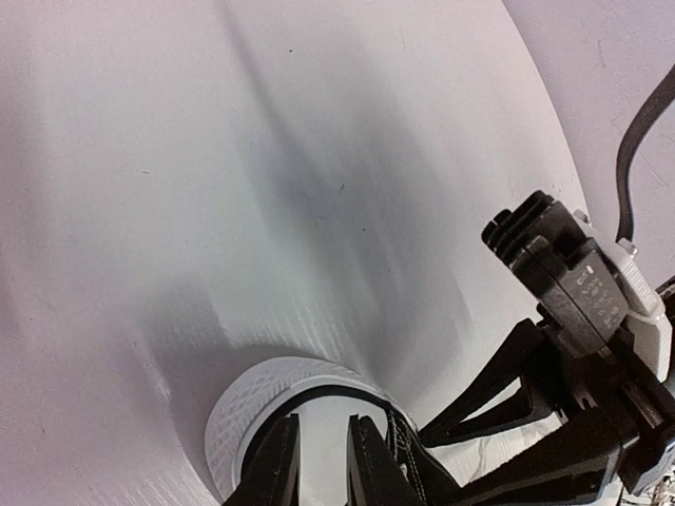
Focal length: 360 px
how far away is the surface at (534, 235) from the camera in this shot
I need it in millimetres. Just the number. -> 87
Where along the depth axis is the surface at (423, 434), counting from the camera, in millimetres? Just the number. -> 156
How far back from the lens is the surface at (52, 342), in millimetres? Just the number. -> 97
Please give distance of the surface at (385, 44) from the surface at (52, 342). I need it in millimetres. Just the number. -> 260
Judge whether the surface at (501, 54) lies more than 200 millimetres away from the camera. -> yep
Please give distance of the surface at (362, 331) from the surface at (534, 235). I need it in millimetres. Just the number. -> 107
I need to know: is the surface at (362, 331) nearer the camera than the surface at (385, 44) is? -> yep
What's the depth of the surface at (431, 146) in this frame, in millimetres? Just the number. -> 235
